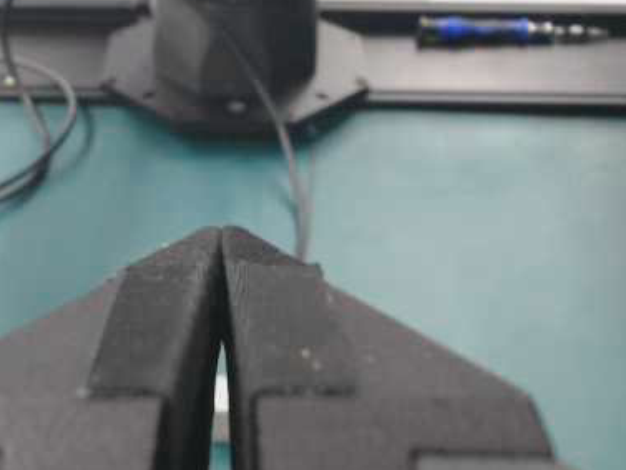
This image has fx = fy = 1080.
Tell me the distance between the camera and the spot at pixel (600, 223).
=> 646 millimetres
Distance between the spot at pixel (513, 221) and the spot at pixel (146, 143) please
=> 241 millimetres
How far off is the spot at pixel (405, 115) from whoever took this picture?
=> 750 millimetres
What is the distance between the camera and the spot at pixel (45, 263)?
=> 586 millimetres
does the spot at pixel (35, 47) sit further than 350 millimetres away from the lens
=> yep
For the spot at pixel (146, 143) and the spot at pixel (462, 276), which is farther from the camera?
=> the spot at pixel (146, 143)
Distance, the spot at pixel (45, 263) to the spot at pixel (462, 276)?
=> 228 millimetres
